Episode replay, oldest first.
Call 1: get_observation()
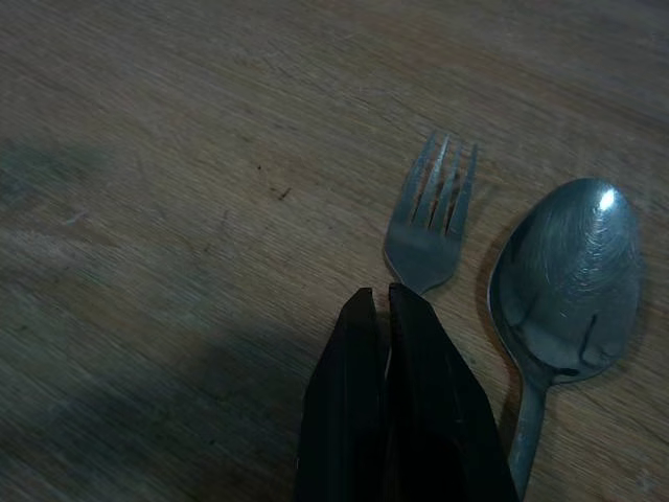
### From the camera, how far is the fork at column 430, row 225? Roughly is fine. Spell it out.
One hundred twenty-four millimetres

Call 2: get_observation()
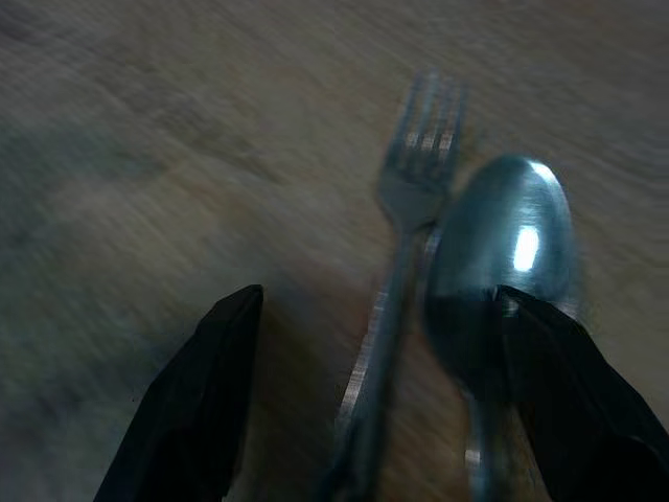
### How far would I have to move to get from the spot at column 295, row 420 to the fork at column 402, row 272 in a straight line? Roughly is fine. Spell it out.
Forty-five millimetres

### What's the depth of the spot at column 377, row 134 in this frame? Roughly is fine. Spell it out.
One hundred thirty-seven millimetres

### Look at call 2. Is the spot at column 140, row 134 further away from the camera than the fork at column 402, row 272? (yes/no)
Yes

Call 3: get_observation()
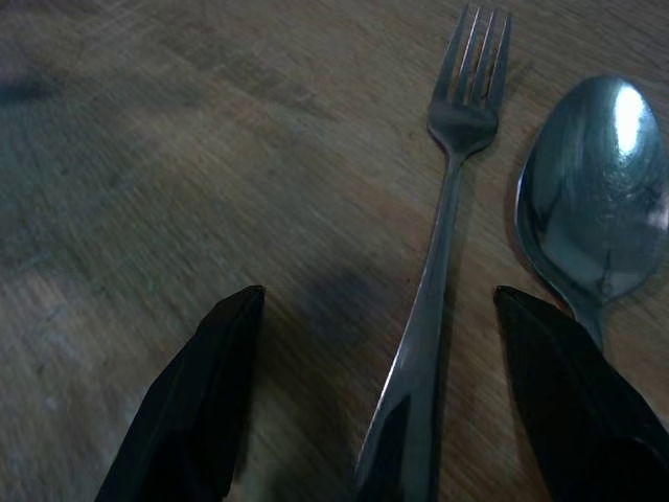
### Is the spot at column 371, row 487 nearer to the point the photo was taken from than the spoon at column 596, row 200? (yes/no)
Yes

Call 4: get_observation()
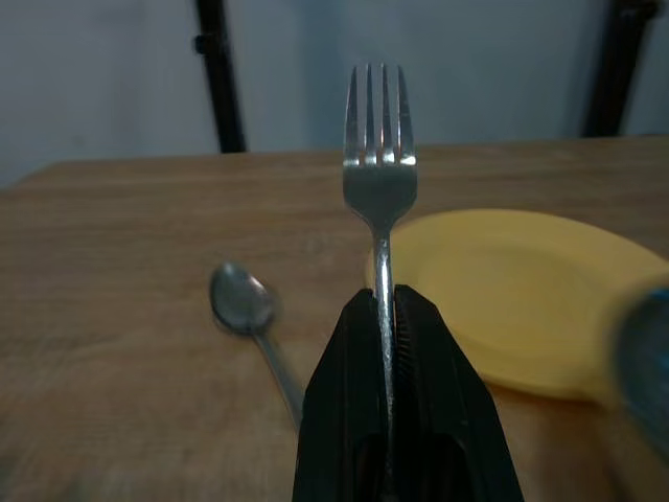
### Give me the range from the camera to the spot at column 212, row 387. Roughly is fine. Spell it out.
Two hundred thirty-four millimetres

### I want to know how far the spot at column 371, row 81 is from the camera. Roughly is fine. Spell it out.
One hundred forty-five millimetres

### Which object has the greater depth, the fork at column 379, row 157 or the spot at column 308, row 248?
The spot at column 308, row 248

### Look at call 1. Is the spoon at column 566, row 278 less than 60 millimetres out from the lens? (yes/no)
No

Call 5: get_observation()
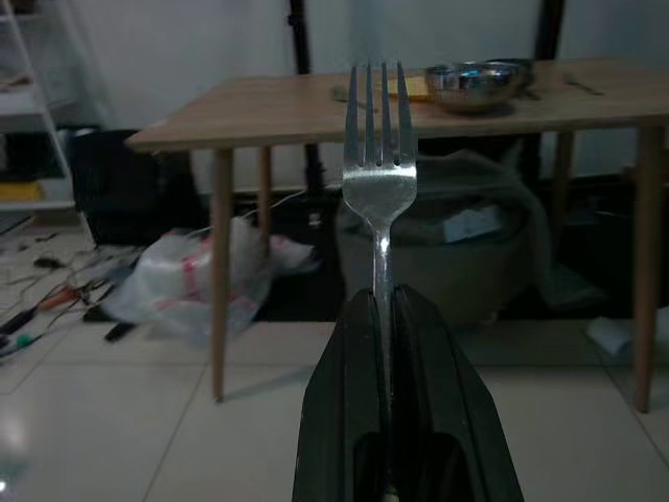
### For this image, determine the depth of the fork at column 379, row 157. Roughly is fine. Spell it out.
One hundred thirty-two millimetres

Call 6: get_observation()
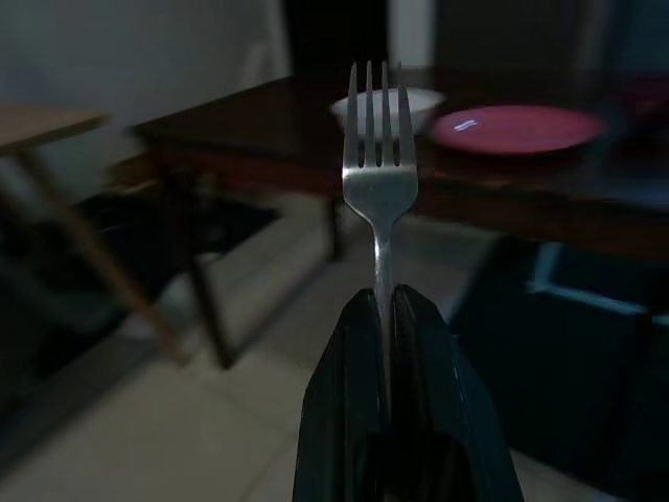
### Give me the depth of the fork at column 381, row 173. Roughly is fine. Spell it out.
One hundred twenty-three millimetres

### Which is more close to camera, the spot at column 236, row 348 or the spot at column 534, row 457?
The spot at column 534, row 457

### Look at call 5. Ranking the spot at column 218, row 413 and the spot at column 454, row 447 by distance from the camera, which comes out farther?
The spot at column 218, row 413

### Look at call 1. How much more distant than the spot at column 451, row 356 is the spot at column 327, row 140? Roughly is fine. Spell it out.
Sixty-six millimetres

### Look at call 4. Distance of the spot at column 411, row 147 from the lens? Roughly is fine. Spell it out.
One hundred thirty-two millimetres

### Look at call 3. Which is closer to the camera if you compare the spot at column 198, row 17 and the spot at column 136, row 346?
The spot at column 136, row 346

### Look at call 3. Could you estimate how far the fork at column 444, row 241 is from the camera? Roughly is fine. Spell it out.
One hundred thirteen millimetres

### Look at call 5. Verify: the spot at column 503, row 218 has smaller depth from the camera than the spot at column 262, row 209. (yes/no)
Yes

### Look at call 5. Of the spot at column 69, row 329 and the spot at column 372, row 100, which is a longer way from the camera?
The spot at column 69, row 329

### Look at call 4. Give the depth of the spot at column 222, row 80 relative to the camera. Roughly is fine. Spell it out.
Eight hundred sixty millimetres

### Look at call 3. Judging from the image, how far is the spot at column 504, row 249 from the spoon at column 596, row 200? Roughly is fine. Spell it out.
Twenty-six millimetres

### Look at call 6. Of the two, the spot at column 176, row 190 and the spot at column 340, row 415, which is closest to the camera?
The spot at column 340, row 415

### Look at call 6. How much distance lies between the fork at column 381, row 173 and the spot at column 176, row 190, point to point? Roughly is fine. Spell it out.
Eight hundred thirty millimetres

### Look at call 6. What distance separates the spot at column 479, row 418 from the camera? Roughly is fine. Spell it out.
Sixty-seven millimetres

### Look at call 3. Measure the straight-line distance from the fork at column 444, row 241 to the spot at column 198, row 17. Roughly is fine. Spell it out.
One hundred thirty millimetres

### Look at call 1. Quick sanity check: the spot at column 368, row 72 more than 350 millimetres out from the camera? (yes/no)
No

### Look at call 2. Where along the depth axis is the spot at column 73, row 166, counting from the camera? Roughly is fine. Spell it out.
One hundred twenty-eight millimetres

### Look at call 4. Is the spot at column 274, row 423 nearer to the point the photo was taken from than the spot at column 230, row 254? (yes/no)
Yes

